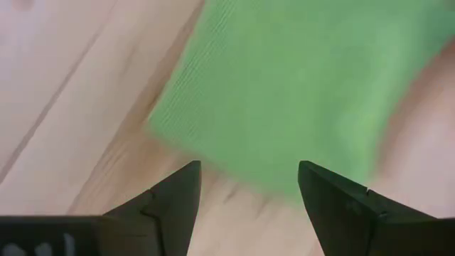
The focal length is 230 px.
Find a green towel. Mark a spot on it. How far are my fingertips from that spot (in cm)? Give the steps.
Where the fingertips would meet: at (251, 168), depth: about 10.9 cm
Green towel: at (297, 70), depth: about 18.2 cm
Ahead = object depth - fingertip depth = 18.2 - 10.9 = 7.3 cm
Right of the fingertips: about 4.3 cm
Down from the fingertips: about -6.5 cm
Straight-line distance = sqrt(ahead^2 + right^2 + down^2) = sqrt(7.3^2 + 4.3^2 + (-6.5)^2) = 10.7 cm
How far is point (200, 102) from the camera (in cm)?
16.9
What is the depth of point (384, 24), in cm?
19.4
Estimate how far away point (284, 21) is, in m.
0.179
